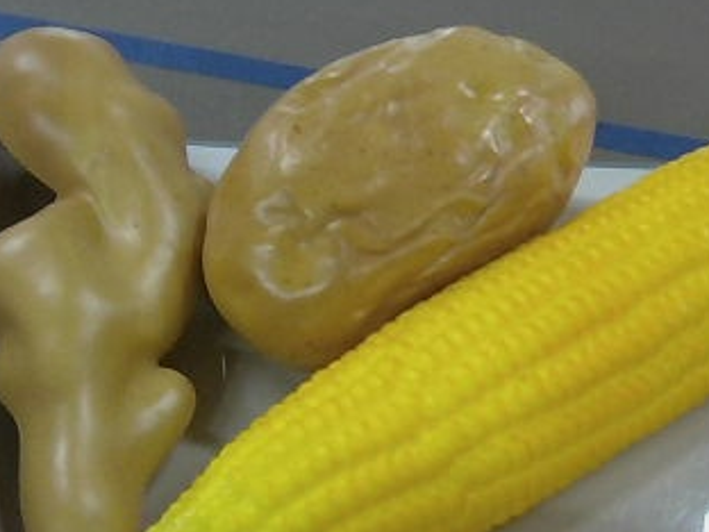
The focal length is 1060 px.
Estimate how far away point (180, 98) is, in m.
0.291
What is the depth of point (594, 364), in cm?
19.4
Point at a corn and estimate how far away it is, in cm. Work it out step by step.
Location: (562, 353)
Edges: (435, 297), (551, 495)
Size in pixels = sqrt((551 - 435)^2 + (495 - 297)^2) = 229 px
True size ≈ 4.3 cm
Depth = focal length * true size / size in pixels = 1060 * 4.3 / 229 = 19.9 cm
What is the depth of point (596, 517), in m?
0.221
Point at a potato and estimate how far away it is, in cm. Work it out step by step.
Location: (426, 151)
Edges: (206, 287), (567, 66)
Size in pixels = sqrt((567 - 206)^2 + (287 - 66)^2) = 423 px
True size ≈ 8.6 cm
Depth = focal length * true size / size in pixels = 1060 * 8.6 / 423 = 21.6 cm
